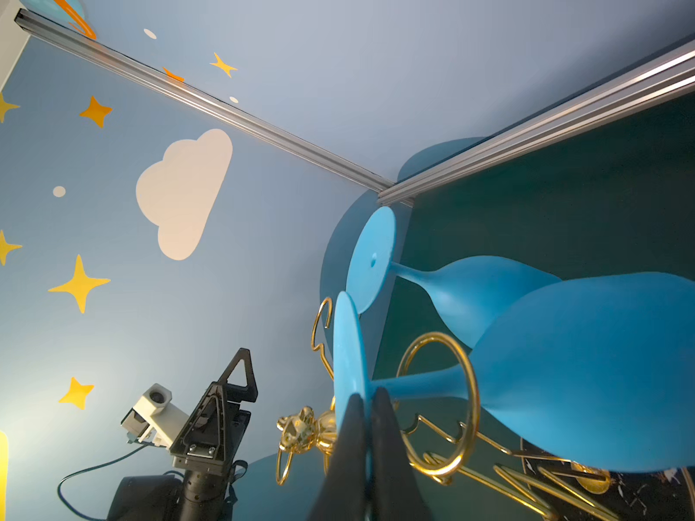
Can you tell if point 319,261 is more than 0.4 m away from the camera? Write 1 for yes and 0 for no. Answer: 1
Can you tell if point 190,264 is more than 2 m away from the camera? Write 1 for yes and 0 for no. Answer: 0
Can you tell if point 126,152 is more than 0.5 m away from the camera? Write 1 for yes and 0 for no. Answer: 1
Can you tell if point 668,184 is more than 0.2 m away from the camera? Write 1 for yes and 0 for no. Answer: 1
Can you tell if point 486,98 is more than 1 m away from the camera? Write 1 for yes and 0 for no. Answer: 0
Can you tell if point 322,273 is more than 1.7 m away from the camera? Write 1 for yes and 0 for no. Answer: 0
